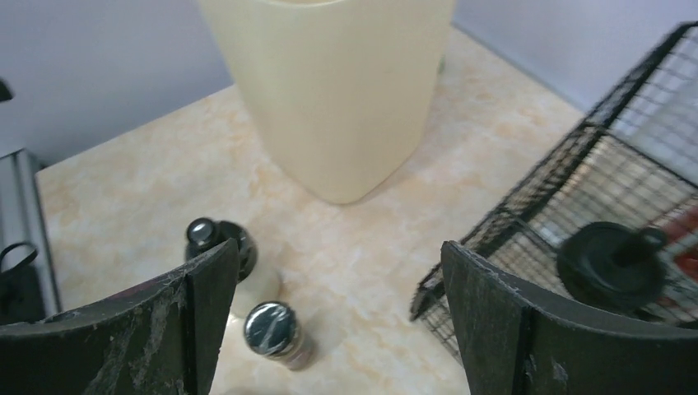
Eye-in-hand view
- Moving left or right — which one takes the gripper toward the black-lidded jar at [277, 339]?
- left
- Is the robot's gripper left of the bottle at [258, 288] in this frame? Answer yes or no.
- no
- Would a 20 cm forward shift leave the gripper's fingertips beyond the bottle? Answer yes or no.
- yes
